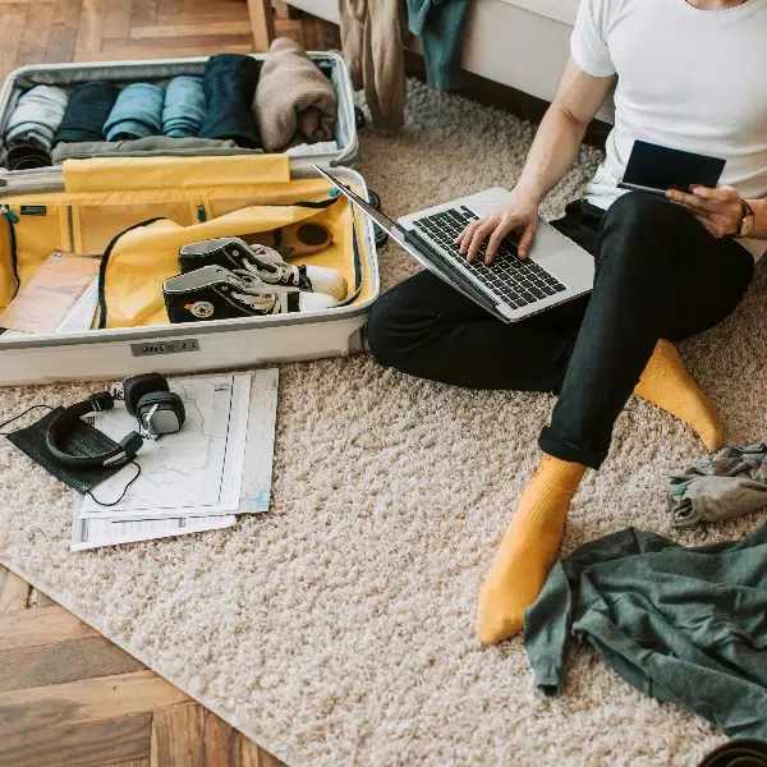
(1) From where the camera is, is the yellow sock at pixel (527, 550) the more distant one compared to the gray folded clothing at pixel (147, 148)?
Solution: no
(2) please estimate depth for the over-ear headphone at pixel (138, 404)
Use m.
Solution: about 1.92 meters
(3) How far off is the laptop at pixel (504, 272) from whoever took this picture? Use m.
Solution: about 1.90 meters
